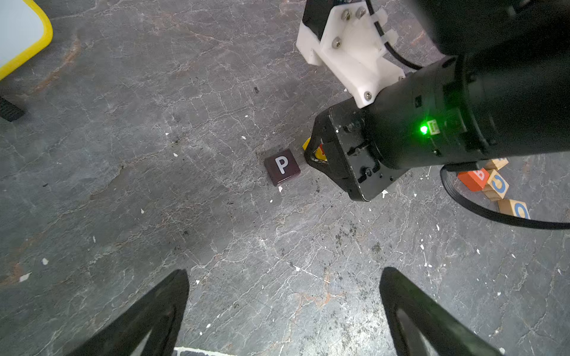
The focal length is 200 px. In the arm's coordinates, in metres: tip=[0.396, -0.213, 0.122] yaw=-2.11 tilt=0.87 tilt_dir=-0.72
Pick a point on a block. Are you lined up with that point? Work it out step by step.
Block: pixel (495, 188)
Where the gripper would land if lowered straight down: (261, 268)
Gap right in the image: about 0.319 m
Gap up in the image: about 0.091 m
Image right, in the arm's axes = (cos(yaw), sin(yaw)) = (cos(-2.11), sin(-2.11)) = (-0.513, -0.858)
Image up, in the arm's axes = (-sin(yaw), cos(yaw)) = (0.858, -0.513)
Move = gap right * image right + gap up * image up = 0.319 * (-0.513, -0.858) + 0.091 * (0.858, -0.513) = (-0.086, -0.320) m
New position = tip + move = (0.396, -0.213) + (-0.086, -0.320) = (0.310, -0.533) m
Length of the move = sqrt((-0.086)^2 + (-0.320)^2) = 0.331 m
Lined up (within 0.02 m)? 0.331 >= 0.02, so no
